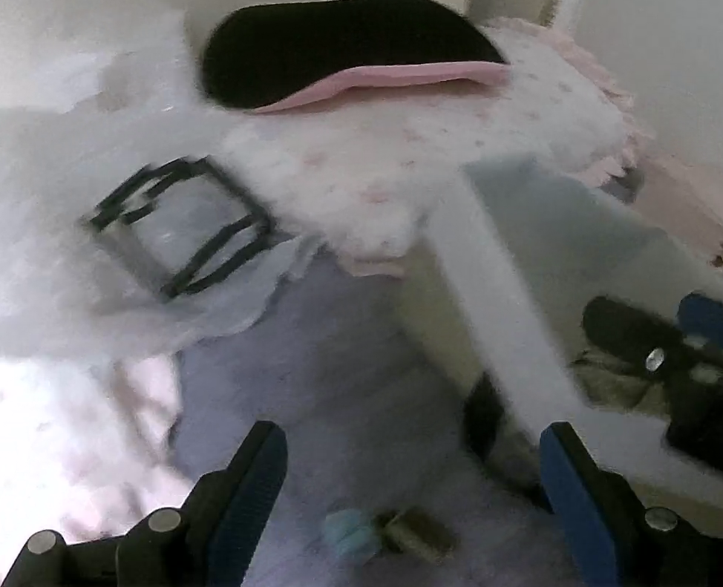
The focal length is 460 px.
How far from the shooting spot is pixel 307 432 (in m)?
0.324

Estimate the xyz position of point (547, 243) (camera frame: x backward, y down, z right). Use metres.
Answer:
(-0.377, -0.046, 0.162)

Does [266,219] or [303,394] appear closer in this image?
[303,394]

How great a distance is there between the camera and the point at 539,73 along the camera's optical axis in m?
0.610

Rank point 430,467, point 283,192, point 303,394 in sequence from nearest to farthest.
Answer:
point 430,467 → point 303,394 → point 283,192

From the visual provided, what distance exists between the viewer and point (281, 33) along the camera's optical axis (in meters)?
0.438

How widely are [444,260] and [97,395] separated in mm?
255

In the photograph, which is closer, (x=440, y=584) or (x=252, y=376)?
(x=440, y=584)

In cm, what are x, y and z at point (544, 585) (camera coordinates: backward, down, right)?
(-25.1, 20.3, 12.2)

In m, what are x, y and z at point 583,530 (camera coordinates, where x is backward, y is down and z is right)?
(-0.075, 0.048, 0.043)

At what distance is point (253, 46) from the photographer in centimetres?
43.4

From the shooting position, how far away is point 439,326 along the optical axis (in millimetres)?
335

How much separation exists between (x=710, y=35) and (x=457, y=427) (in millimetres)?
677

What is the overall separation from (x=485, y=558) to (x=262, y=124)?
1.412 ft

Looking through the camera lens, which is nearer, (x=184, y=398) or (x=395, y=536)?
(x=395, y=536)

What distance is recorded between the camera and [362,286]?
43.2 cm

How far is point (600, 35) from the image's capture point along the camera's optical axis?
61.1 centimetres

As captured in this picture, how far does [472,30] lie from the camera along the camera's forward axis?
50.8cm

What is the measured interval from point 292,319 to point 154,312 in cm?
12.3

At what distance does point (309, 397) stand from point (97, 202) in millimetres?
239

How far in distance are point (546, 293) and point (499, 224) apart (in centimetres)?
8.0

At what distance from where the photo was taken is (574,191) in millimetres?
336

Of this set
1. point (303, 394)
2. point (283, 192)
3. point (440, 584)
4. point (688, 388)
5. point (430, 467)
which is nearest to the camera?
point (688, 388)
